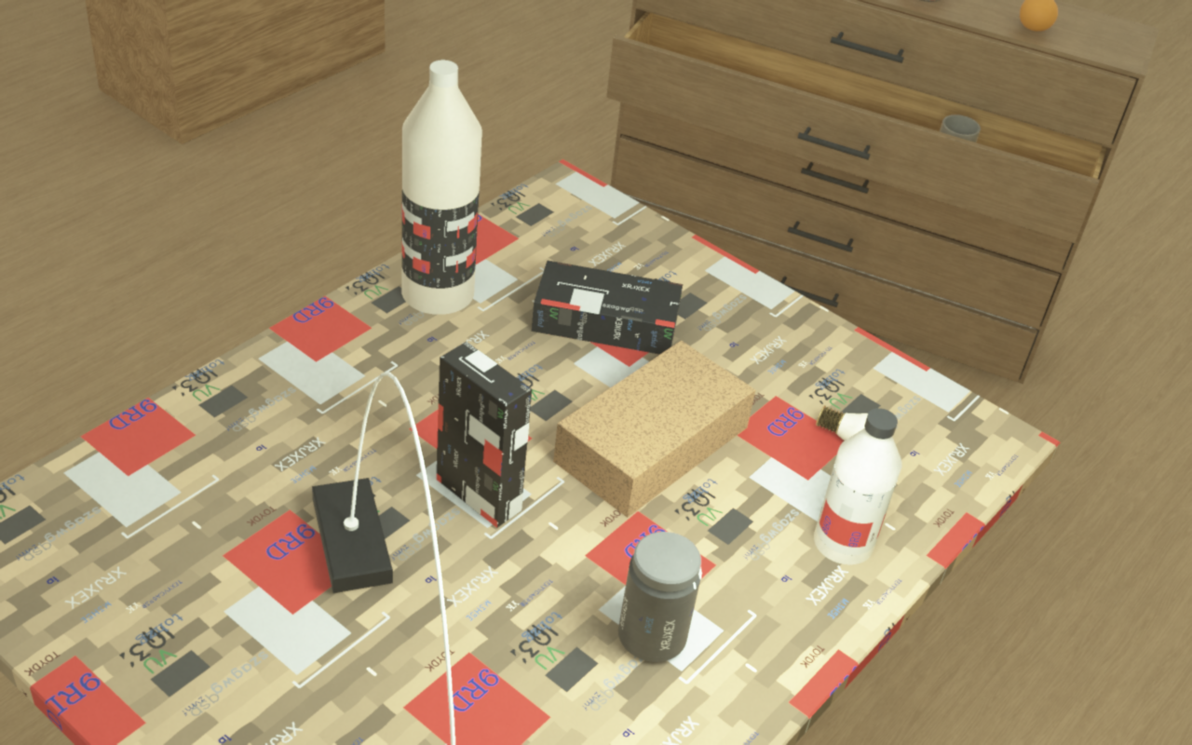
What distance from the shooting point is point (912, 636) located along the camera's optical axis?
2345 millimetres

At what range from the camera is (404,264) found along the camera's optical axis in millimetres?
1716

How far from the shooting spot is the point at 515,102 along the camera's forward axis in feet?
11.197

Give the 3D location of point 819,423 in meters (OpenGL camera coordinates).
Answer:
(0.252, -0.057, -1.631)

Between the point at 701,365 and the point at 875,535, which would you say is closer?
the point at 875,535

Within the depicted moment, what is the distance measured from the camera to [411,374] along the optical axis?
1.655 m

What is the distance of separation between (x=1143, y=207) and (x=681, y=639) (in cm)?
237.3

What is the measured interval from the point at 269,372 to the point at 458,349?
1.024ft

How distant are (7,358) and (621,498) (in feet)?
5.123

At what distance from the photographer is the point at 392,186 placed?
3.121 meters

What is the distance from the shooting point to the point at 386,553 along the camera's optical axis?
1.426m

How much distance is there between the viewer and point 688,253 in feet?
6.142

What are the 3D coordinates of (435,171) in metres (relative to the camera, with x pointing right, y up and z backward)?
(-0.177, 0.221, -1.599)

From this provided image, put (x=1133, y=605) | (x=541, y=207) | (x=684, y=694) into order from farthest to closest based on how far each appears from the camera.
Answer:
(x=1133, y=605), (x=541, y=207), (x=684, y=694)

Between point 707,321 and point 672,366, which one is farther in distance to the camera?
point 707,321

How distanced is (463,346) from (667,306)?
14.08 inches

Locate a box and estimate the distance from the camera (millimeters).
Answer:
(606, 307), 1703 millimeters

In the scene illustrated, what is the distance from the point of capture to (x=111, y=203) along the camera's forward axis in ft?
9.797
